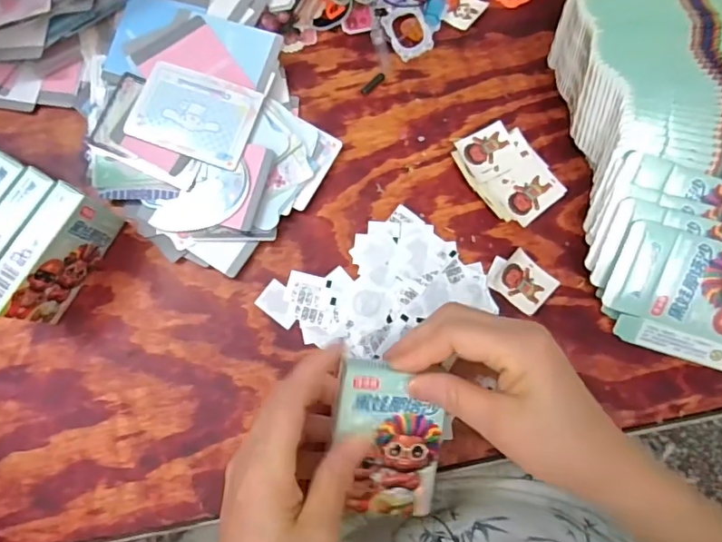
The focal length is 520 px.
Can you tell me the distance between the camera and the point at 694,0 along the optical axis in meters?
0.350

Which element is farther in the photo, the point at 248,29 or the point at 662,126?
the point at 248,29

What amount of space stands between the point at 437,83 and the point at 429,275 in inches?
6.10

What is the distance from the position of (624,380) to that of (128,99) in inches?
16.27

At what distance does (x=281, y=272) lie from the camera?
1.249 ft

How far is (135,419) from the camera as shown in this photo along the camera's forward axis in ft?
1.187

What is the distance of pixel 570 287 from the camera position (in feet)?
1.264

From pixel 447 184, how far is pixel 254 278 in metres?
0.162

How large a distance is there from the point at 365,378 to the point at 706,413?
0.247 metres

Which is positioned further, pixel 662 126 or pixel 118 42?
pixel 118 42

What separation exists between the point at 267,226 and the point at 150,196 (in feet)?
0.299

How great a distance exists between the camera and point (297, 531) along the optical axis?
26.2 centimetres

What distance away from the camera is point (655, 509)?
272mm

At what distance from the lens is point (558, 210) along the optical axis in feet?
1.294

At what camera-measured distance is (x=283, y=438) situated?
0.270 m

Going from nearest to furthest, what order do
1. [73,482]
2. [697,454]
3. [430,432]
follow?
[430,432]
[73,482]
[697,454]

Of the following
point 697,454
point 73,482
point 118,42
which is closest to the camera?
point 73,482

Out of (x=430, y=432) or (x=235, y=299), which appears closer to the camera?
(x=430, y=432)

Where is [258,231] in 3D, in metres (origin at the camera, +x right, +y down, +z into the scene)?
(-0.075, -0.028, 0.372)

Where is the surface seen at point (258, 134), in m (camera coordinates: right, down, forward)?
(-0.075, -0.100, 0.375)

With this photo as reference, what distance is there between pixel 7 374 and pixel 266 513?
23.8cm

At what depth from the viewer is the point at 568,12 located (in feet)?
1.185

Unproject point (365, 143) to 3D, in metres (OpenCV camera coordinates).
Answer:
(0.004, -0.098, 0.400)
